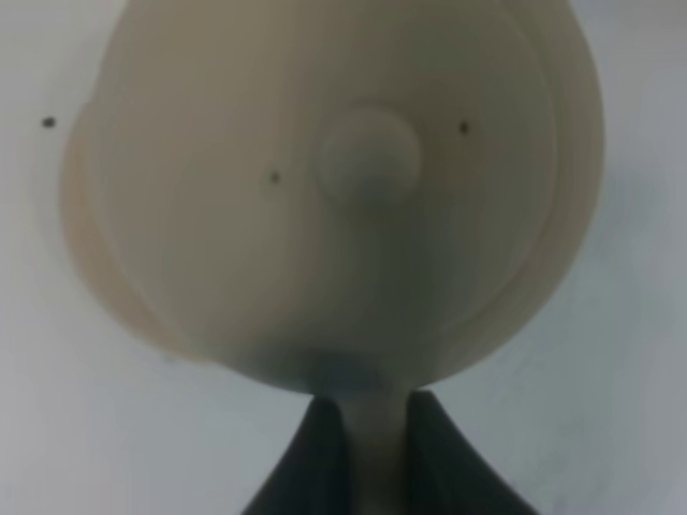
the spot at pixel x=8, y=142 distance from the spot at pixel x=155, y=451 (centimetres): 11.3
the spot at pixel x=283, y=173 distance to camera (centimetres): 15.6
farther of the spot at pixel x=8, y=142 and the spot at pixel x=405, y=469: spot at pixel x=8, y=142
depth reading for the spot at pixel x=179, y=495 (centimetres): 22.7
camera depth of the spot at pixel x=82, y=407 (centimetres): 21.9
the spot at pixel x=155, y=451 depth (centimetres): 22.5
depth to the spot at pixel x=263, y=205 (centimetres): 15.5
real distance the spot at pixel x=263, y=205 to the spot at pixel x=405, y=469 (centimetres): 7.2
